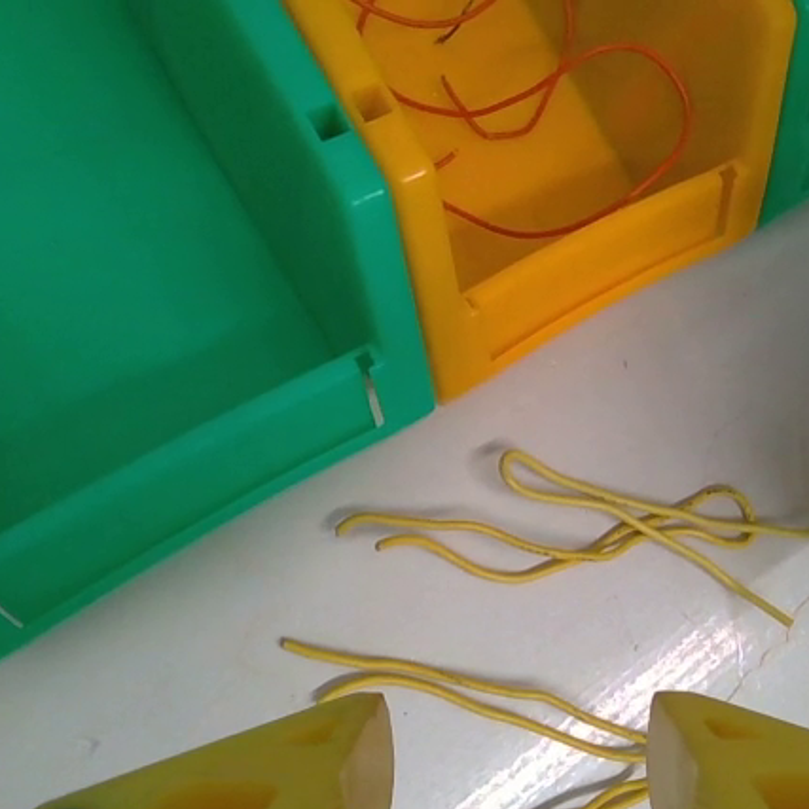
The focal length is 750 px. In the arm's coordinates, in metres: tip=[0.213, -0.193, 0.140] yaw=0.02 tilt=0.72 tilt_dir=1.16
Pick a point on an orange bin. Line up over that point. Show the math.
Orange bin: pixel (658, 211)
Spot straight below the gripper: (367, 658)
Error right in the image ~ 0.066 m
Error up in the image ~ 0.119 m
Image right, in the arm's axes = (cos(yaw), sin(yaw)) = (cos(0.02), sin(0.02)) = (1.000, 0.020)
Image up, in the arm's axes = (-sin(yaw), cos(yaw)) = (-0.020, 1.000)
Move = error right * image right + error up * image up = 0.066 * (1.000, 0.020) + 0.119 * (-0.020, 1.000) = (0.064, 0.120) m
Target = tip + move = (0.213, -0.193) + (0.064, 0.120) = (0.277, -0.073) m
Length of the move = sqrt(0.064**2 + 0.120**2) = 0.136 m
Lined up to begin with (within 0.02 m)? 0.136 >= 0.02, so no
